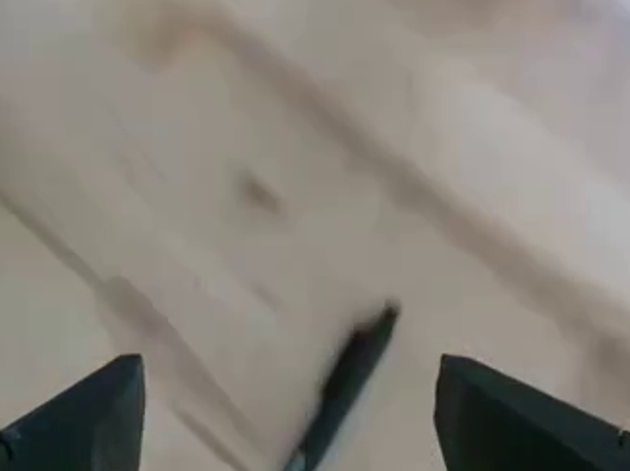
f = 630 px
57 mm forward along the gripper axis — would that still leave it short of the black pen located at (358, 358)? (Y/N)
Y.
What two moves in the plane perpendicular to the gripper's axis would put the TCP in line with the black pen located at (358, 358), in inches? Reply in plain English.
To line the gripper up with the black pen located at (358, 358) in its own frame, it should move 1.3 in to the right and 2.1 in down.
